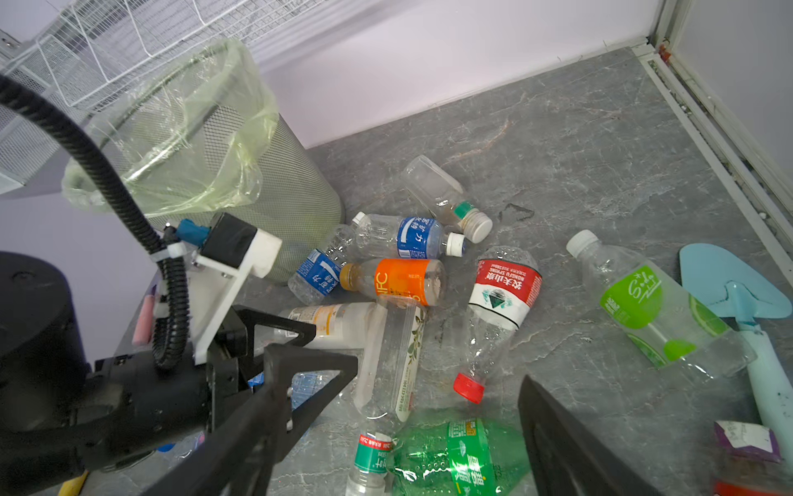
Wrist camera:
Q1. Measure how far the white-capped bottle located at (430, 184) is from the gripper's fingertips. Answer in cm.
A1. about 35.9 cm

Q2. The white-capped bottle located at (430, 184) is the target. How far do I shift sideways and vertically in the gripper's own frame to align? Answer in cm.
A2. 5.1 cm to the right, 3.5 cm down

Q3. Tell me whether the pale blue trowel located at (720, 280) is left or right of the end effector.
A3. right

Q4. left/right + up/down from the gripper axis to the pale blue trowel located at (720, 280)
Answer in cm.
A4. 31.7 cm to the right, 7.0 cm down

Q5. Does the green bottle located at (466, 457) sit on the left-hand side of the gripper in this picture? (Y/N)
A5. N

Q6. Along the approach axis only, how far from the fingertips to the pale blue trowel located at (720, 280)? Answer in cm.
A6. about 16.2 cm

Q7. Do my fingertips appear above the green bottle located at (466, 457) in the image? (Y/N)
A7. Y

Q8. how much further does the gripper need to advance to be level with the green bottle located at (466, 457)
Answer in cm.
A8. about 7.9 cm

